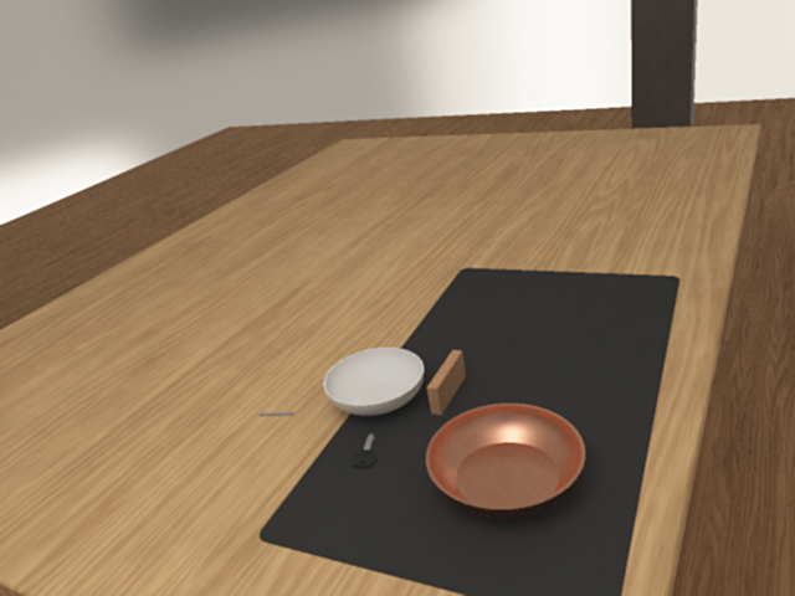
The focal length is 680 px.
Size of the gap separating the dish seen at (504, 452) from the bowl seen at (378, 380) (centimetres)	7.1
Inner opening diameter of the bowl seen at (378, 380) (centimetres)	11.4
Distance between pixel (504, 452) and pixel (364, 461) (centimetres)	14.5
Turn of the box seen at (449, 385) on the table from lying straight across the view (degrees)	64
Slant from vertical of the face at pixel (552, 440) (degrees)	47
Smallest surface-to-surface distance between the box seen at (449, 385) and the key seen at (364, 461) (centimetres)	7.0
